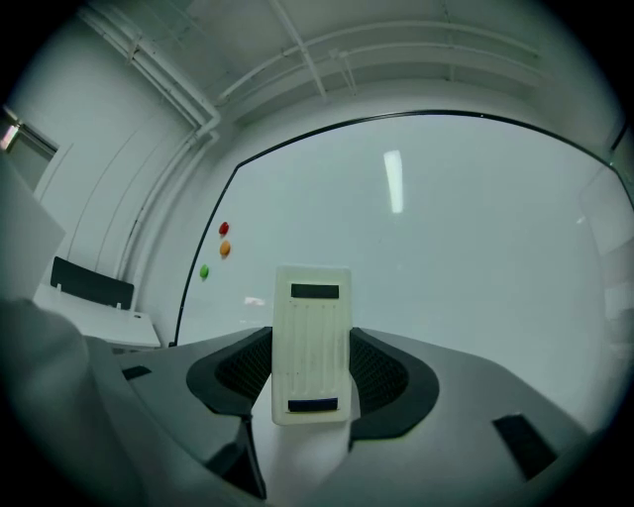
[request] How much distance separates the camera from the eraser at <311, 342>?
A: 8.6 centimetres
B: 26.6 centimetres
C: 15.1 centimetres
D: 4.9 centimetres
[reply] A
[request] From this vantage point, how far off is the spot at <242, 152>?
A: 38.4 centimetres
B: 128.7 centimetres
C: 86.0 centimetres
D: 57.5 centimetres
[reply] B
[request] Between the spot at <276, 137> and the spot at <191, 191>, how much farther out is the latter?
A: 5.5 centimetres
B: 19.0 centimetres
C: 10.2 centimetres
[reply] B
